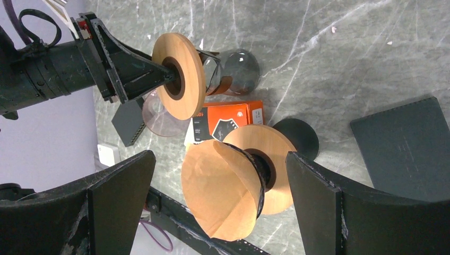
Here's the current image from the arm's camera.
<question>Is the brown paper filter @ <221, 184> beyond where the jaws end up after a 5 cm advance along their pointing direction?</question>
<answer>no</answer>
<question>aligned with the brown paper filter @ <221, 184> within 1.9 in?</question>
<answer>no</answer>
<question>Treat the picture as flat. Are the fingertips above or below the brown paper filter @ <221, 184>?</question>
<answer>above</answer>
